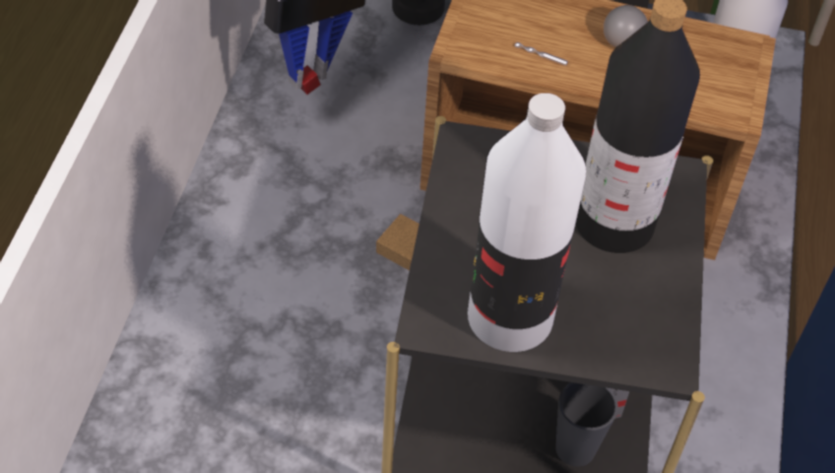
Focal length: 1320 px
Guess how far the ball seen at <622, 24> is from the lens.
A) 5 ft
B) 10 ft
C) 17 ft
A) 5 ft
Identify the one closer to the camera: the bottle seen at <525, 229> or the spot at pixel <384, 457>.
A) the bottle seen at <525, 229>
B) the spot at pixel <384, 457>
A) the bottle seen at <525, 229>
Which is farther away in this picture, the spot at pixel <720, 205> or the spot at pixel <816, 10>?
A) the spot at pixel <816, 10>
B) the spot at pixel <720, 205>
A) the spot at pixel <816, 10>
